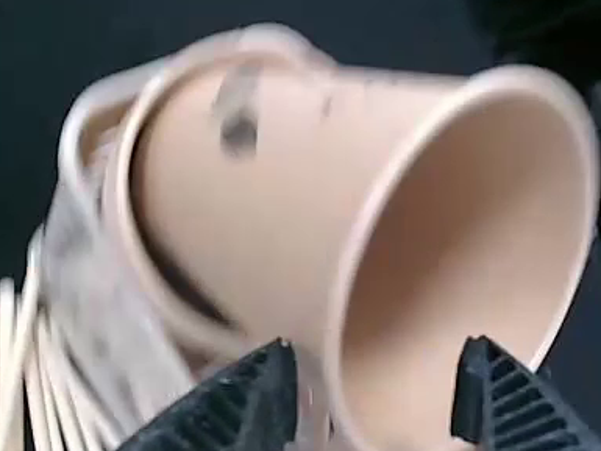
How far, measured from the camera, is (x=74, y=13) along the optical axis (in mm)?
345

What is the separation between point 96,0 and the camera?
0.350 metres

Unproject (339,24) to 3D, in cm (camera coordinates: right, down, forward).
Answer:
(2.2, -11.2, 40.1)

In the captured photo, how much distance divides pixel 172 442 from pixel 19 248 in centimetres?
23.5

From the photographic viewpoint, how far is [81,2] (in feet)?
1.140

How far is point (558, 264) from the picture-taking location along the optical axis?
0.209 meters

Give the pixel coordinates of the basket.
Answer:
[99, 298]

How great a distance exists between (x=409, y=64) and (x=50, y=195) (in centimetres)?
21.1

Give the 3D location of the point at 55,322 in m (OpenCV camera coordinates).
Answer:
(-0.101, 0.040, 0.301)

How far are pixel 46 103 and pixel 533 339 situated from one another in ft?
0.780

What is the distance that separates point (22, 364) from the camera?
0.303 meters

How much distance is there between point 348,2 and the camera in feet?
1.334

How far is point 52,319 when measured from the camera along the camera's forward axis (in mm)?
303

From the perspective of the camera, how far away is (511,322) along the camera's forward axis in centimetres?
21.2
